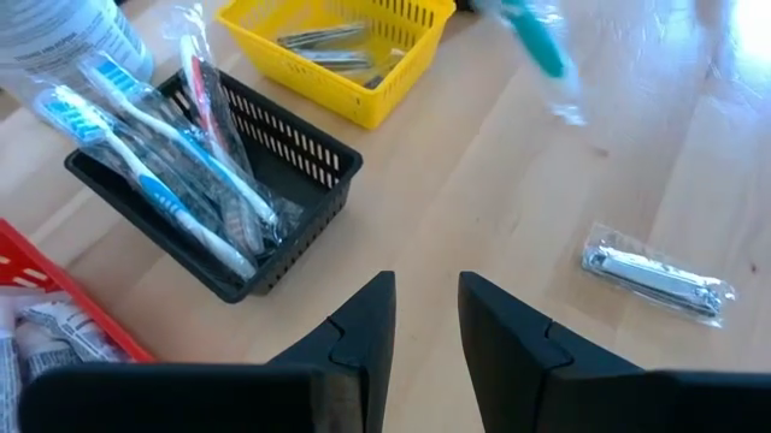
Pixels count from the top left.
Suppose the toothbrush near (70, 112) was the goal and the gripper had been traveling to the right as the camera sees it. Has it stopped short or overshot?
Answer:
Overshot
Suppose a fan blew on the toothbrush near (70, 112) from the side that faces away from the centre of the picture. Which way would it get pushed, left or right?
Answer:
Right
